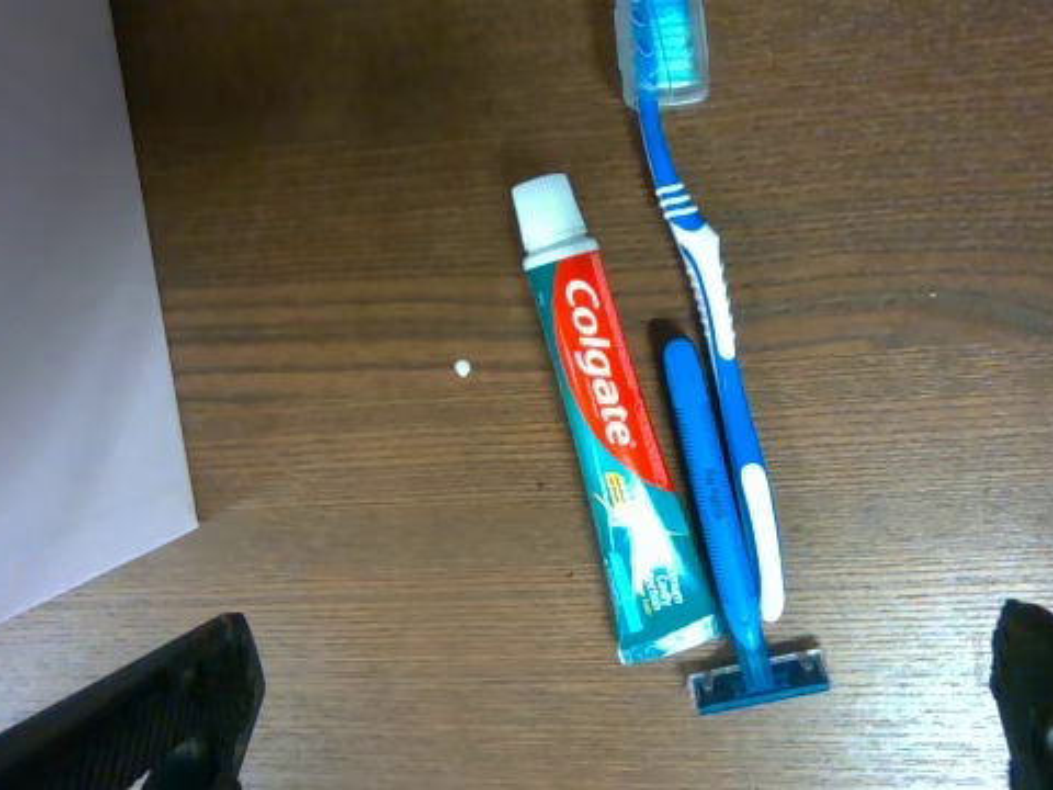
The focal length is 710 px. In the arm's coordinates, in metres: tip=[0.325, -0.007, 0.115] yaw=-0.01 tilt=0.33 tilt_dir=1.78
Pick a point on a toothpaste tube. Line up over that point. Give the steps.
Toothpaste tube: pixel (610, 439)
Going straight down, the gripper lands at: (629, 476)
Gap right in the picture ≈ -0.005 m
Gap up in the picture ≈ 0.011 m
Picture right, in the arm's axes = (cos(yaw), sin(yaw)) = (cos(-0.01), sin(-0.01)) = (1.000, -0.010)
Picture up, in the arm's axes = (-sin(yaw), cos(yaw)) = (0.010, 1.000)
Move = gap right × picture right + gap up × picture up = -0.005 × (1.000, -0.010) + 0.011 × (0.010, 1.000) = (-0.005, 0.011) m
Goal = tip + move = (0.325, -0.007) + (-0.005, 0.011) = (0.320, 0.004) m
Length of the move = √((-0.005)² + 0.011²) = 0.012 m
Lined up before moving (within 0.02 m)? 0.012 < 0.02, so yes
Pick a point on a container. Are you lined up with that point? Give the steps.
Container: pixel (14, 330)
Going straight down, the gripper lands at: (629, 476)
Gap right in the picture ≈ -0.145 m
Gap up in the picture ≈ 0.042 m
Picture right, in the arm's axes = (cos(yaw), sin(yaw)) = (cos(-0.01), sin(-0.01)) = (1.000, -0.010)
Picture up, in the arm's axes = (-sin(yaw), cos(yaw)) = (0.010, 1.000)
Move = gap right × picture right + gap up × picture up = -0.145 × (1.000, -0.010) + 0.042 × (0.010, 1.000) = (-0.145, 0.043) m
Goal = tip + move = (0.325, -0.007) + (-0.145, 0.043) = (0.180, 0.036) m
Length of the move = √((-0.145)² + 0.043²) = 0.151 m
Lined up (within 0.02 m)? 0.151 ≥ 0.02, so no
